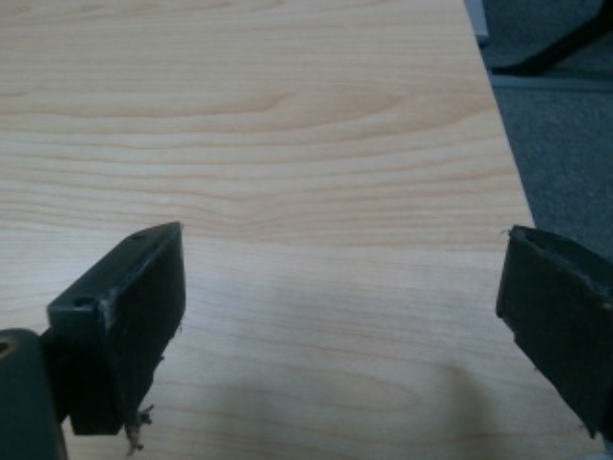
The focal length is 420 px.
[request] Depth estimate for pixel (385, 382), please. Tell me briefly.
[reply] Somewhere near 11.3 cm.
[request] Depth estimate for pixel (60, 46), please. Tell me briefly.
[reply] Somewhere near 23.6 cm.
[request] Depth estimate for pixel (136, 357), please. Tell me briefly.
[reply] Somewhere near 7.3 cm.
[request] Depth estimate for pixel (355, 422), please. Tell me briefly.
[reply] Somewhere near 10.7 cm.
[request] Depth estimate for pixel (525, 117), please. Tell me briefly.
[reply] Somewhere near 106.2 cm.
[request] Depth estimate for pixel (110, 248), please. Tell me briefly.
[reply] Somewhere near 14.4 cm.
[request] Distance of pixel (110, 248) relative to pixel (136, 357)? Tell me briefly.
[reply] I'd say 8.2 cm.
